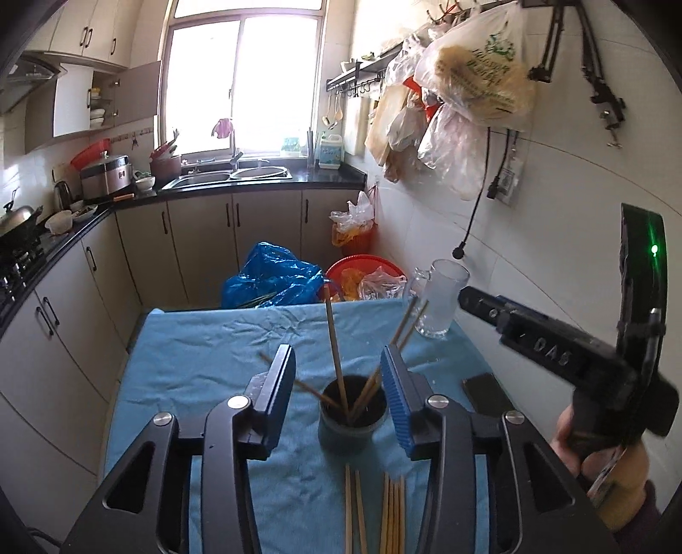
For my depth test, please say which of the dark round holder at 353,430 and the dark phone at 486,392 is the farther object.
That's the dark phone.
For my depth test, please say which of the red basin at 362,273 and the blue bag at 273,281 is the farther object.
That's the red basin.
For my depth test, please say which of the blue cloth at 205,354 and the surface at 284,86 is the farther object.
That's the surface at 284,86.
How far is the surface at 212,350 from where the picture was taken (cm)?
About 44.1 centimetres from the camera.
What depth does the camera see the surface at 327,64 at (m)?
It's roughly 1.338 metres from the lens.
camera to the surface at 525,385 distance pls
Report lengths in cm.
Estimated at 48.9 centimetres.
